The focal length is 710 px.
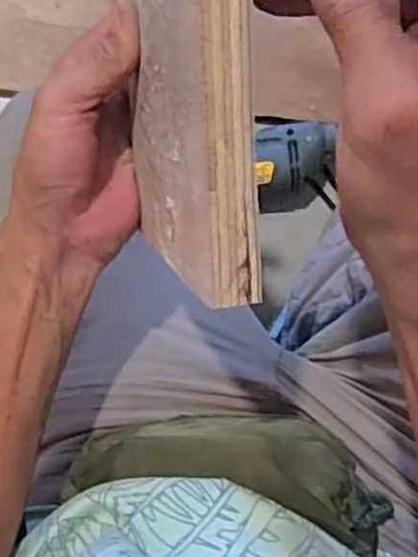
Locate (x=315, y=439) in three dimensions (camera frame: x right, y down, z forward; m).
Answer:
(0.067, 0.102, 0.457)

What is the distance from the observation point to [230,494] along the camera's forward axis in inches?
14.63

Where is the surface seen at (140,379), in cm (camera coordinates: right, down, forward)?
(-4.9, 7.2, 50.3)

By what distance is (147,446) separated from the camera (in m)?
0.426

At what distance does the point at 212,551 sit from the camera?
1.166ft

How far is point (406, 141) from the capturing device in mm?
230

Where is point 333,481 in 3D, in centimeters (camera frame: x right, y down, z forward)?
(7.3, 12.1, 43.0)

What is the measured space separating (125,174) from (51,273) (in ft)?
0.231

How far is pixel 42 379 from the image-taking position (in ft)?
1.316

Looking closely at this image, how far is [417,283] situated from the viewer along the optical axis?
27.0cm

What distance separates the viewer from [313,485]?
1.374ft

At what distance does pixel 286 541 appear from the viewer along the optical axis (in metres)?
0.343

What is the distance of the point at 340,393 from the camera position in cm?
50.7
